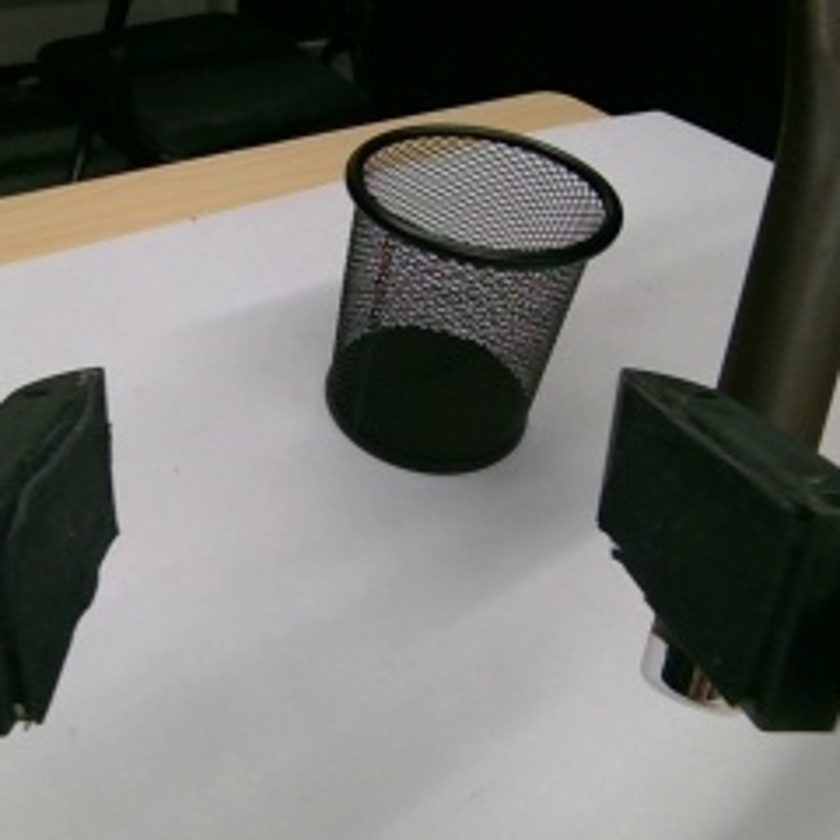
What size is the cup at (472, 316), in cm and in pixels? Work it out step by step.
Real size ≈ 12.6 cm
Opposite edges: (457, 471), (491, 129)
Size in pixels = √((491 − 457)² + (471 − 129)²) = 344 px
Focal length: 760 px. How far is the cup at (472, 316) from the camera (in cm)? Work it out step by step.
Depth = focal length × real size / size in pixels = 760 × 12.6 / 344 = 27.8 cm
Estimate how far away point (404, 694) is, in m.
0.225
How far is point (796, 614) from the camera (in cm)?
7.1
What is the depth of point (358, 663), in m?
0.231
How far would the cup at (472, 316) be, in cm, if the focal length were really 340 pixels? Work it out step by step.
Depth = focal length × real size / size in pixels = 340 × 12.6 / 344 = 12.5 cm
